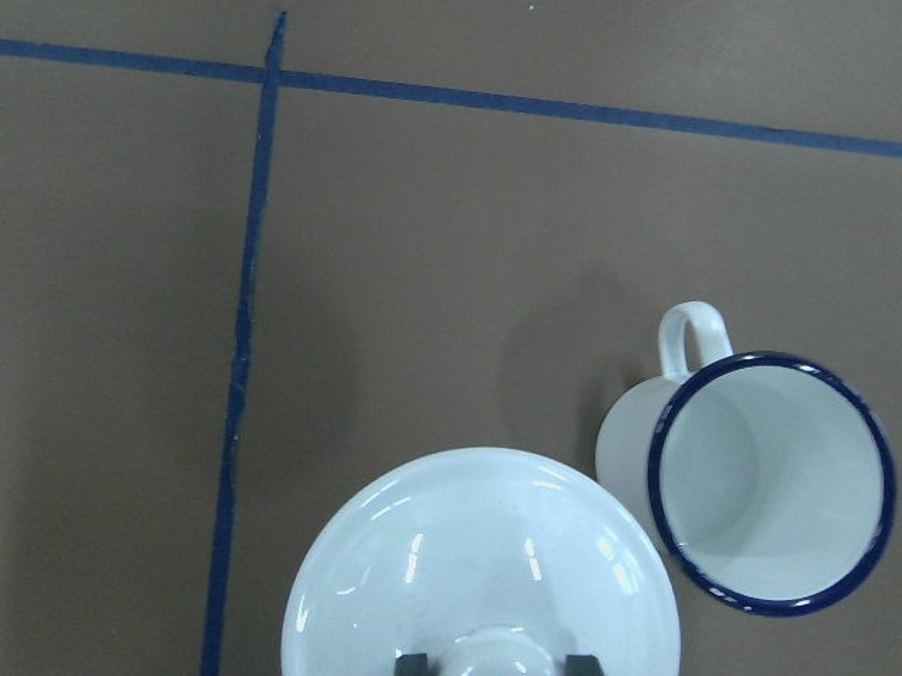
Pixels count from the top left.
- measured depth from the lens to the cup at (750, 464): 13.2 inches
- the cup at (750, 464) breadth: 5.4 inches
